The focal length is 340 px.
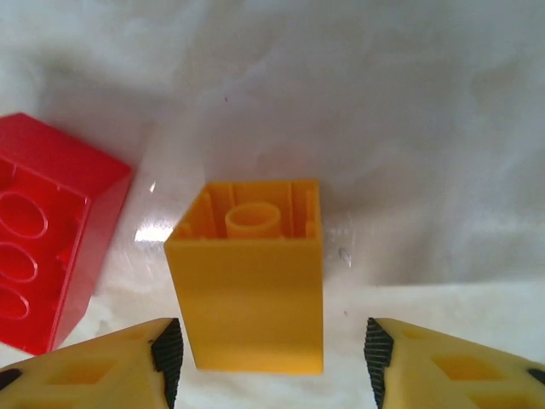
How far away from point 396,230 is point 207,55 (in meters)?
0.068

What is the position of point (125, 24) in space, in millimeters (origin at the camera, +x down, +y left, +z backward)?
(-43, 35, -78)

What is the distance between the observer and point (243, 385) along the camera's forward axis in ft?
0.437

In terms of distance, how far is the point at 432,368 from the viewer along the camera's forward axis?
0.064m

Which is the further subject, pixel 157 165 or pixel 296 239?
pixel 157 165

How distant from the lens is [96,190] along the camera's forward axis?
0.076 metres

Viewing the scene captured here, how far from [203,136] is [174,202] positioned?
2.2cm

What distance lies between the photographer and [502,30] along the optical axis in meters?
0.071

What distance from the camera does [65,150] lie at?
0.272ft

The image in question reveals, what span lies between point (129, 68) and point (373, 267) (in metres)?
0.087

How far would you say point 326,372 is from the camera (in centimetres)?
12.5

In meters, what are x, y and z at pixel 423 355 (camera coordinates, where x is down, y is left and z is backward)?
(0.030, -0.031, -0.068)

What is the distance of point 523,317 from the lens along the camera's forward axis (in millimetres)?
105

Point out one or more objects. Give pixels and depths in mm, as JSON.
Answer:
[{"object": "orange brick", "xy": [247, 281], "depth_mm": 69}]

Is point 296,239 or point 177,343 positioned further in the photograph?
point 177,343

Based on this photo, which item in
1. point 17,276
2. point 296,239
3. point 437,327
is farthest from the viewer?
point 437,327

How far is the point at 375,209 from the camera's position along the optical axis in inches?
3.66

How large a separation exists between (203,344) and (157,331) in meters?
0.012
